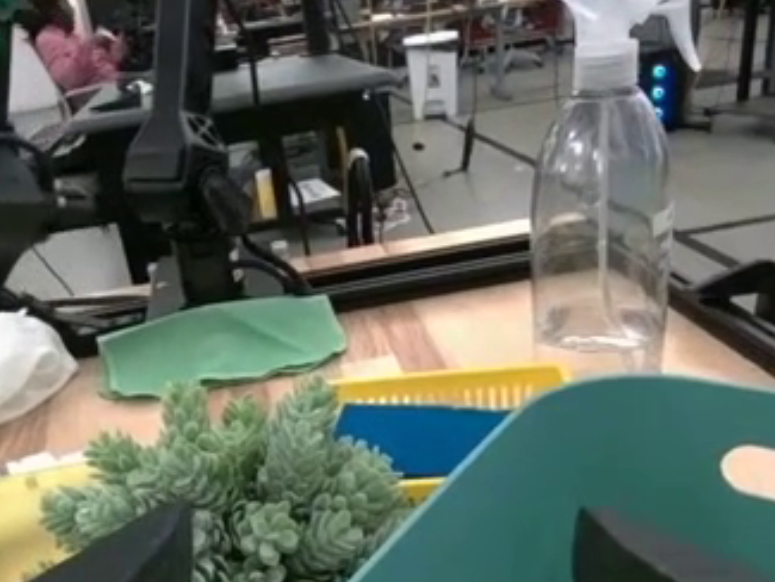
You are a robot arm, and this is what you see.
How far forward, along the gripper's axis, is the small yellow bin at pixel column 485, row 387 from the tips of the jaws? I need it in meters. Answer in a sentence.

The fingertips would draw even with the small yellow bin at pixel column 485, row 387 after a forward move of 0.325 meters.

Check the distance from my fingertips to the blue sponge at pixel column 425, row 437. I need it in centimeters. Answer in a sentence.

The blue sponge at pixel column 425, row 437 is located 29.6 centimeters from the end effector's fingertips.

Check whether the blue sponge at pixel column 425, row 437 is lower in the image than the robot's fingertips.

No.

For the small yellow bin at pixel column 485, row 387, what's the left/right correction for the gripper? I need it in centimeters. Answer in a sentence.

The lateral move that lines the hand up with the small yellow bin at pixel column 485, row 387 is 8.7 centimeters right.

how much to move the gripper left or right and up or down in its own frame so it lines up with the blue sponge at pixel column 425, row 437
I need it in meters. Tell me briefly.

It's 0.047 meters right and 0.100 meters down.

